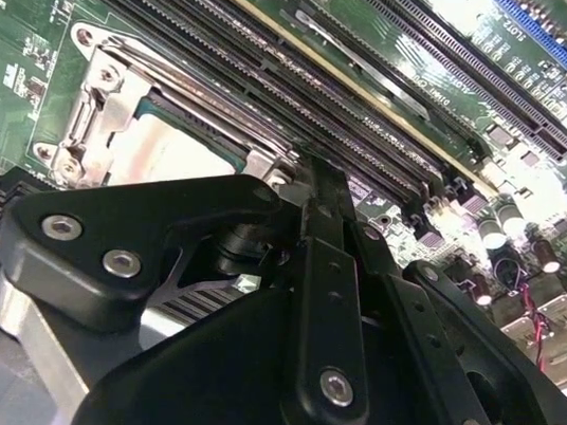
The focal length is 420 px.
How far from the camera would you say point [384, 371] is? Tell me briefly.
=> The camera depth at point [384, 371] is 79 mm.
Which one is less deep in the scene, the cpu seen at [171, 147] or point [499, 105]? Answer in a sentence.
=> When the cpu seen at [171, 147] and point [499, 105] are compared by distance to the camera, the closer is point [499, 105].
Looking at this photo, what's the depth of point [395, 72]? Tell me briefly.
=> The distance from the camera to point [395, 72] is 133 mm.
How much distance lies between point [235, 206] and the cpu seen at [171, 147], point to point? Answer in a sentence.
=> The actual distance between point [235, 206] and the cpu seen at [171, 147] is close to 61 mm.
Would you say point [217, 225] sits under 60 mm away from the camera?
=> no
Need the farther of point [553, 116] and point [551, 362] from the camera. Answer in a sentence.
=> Out of point [553, 116] and point [551, 362], the one further from the camera is point [551, 362].
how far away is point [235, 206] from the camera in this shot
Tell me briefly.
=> The distance between the lens and point [235, 206] is 104 mm.
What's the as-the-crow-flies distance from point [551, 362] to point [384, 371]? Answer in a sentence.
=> Point [384, 371] lies at a distance from point [551, 362] of about 129 mm.
